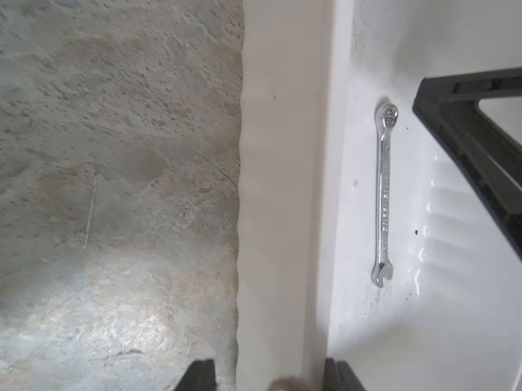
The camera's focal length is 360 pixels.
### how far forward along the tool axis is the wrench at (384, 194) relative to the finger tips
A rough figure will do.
4 inches

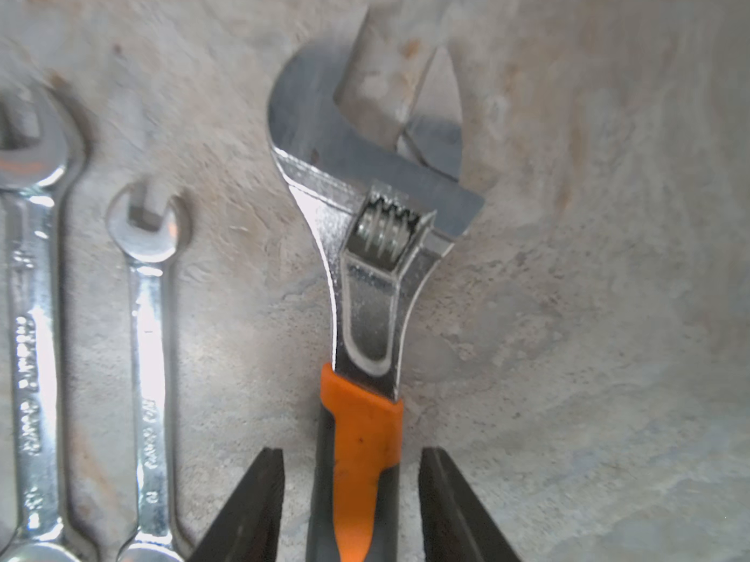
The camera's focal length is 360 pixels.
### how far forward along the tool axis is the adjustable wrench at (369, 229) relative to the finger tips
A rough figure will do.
1 inch

